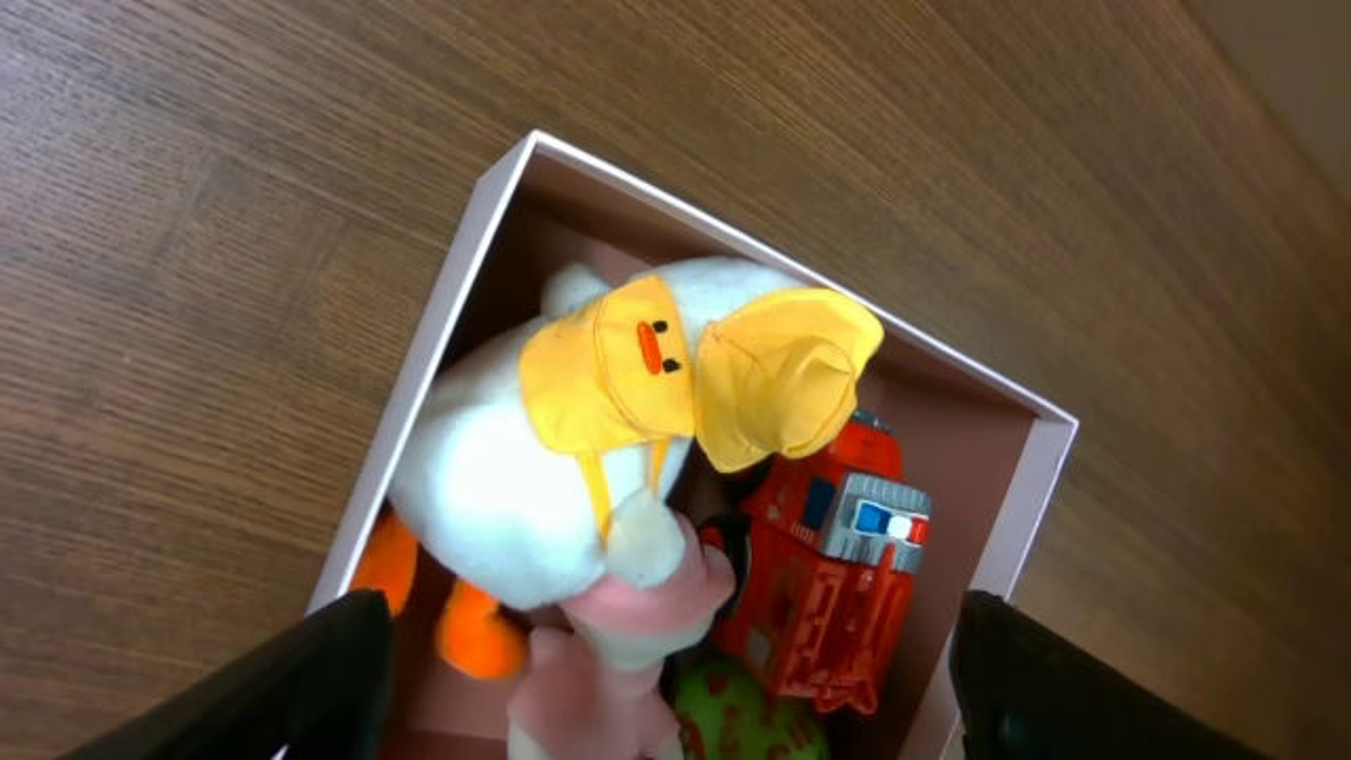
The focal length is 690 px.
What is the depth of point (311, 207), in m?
0.21
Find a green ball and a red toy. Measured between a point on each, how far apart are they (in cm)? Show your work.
Green ball: at (739, 725), depth ≈ 22.4 cm
Red toy: at (828, 549), depth ≈ 21.5 cm
Gap in the image plane ≈ 6.6 cm
Depth gap = 22.4 - 21.5 = 0.9 cm
Distance = sqrt(gap in the image plane^2 + depth gap^2) = sqrt(6.6^2 + 0.9^2) = 6.7 cm
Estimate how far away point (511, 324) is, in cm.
23.5
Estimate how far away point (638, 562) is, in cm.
18.3
